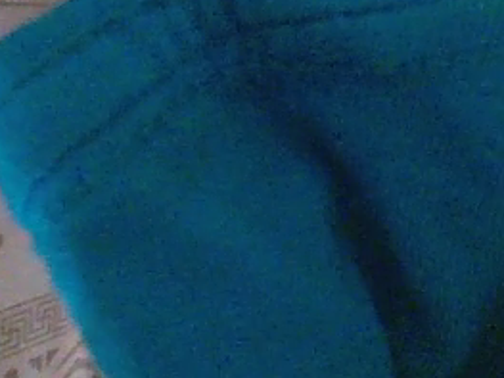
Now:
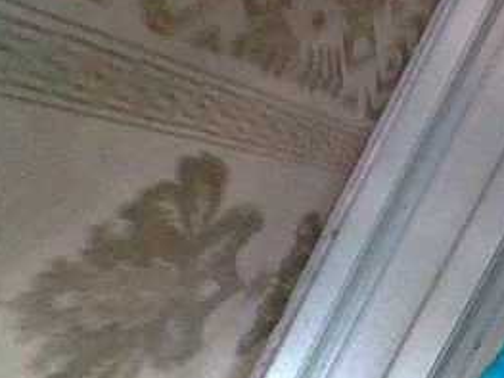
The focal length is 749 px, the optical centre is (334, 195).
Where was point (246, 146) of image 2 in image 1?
out of view
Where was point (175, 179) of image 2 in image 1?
out of view
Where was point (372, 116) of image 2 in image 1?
out of view
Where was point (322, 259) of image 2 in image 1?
hidden
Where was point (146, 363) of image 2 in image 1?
out of view
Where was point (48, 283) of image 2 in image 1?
out of view
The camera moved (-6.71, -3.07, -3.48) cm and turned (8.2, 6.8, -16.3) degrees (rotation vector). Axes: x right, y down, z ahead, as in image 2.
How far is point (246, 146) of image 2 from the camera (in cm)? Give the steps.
In image 1: out of view, so can't triangulate
Depth ≈ 16.9 cm
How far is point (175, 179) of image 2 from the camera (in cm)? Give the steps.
In image 1: out of view, so can't triangulate
Depth ≈ 15.4 cm
